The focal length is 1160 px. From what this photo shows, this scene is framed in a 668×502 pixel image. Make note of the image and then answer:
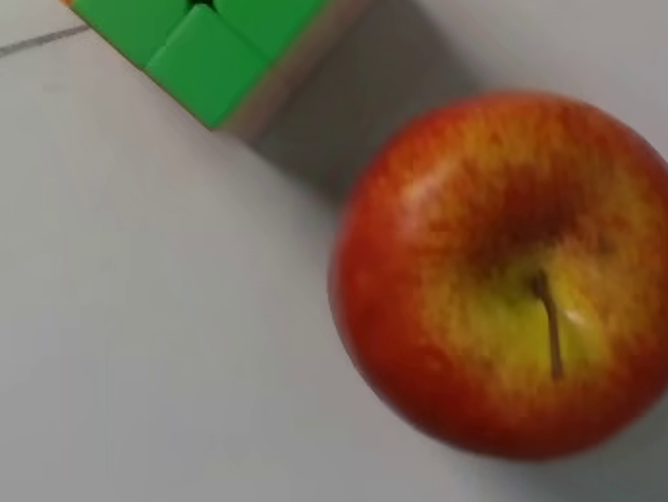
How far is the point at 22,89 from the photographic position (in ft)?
0.94

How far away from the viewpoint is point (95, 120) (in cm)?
28.6

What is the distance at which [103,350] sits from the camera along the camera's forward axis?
29.0 cm

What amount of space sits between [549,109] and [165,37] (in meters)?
0.07

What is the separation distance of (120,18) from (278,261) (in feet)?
0.26

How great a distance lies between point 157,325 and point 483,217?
107mm

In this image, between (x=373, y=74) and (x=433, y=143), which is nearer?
(x=433, y=143)

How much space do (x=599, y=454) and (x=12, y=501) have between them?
147 mm

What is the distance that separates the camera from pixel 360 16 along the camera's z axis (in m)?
0.28

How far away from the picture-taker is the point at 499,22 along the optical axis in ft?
0.93

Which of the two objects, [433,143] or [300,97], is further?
[300,97]

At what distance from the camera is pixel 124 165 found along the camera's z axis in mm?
287

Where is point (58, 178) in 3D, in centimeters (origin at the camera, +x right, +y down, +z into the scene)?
(-6.6, -1.7, 28.8)

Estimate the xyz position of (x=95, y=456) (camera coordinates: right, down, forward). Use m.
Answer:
(-0.059, 0.051, 0.291)

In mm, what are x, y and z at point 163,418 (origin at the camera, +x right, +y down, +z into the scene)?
(-42, 41, 290)

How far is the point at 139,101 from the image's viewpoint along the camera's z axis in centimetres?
28.6

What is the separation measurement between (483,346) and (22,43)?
14.0 cm

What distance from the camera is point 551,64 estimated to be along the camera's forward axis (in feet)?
0.92

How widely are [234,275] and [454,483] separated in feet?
0.25

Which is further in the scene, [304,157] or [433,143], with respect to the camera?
[304,157]

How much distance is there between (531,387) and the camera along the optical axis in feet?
0.70
